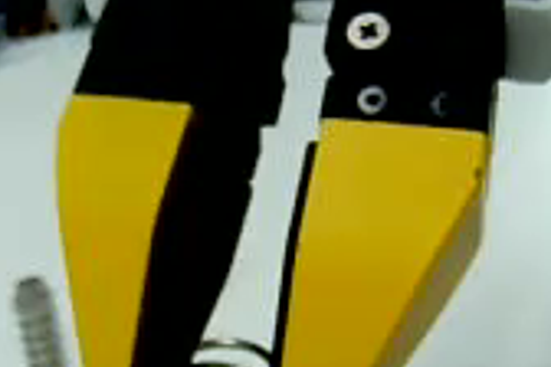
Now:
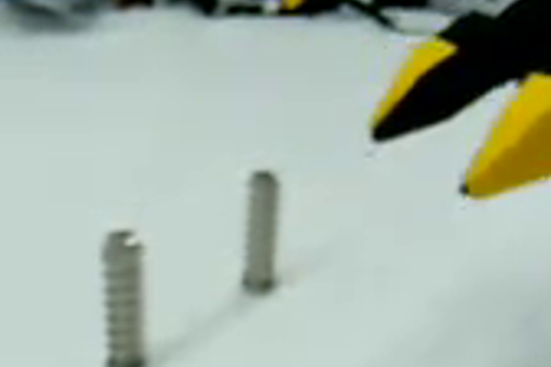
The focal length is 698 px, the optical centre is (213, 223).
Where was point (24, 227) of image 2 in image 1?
out of view
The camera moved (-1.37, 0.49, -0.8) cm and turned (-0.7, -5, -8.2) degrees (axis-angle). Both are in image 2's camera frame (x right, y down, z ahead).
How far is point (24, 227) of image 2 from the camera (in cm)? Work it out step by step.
Same point in image 1: out of view, so can't triangulate
Estimated depth: about 38.8 cm
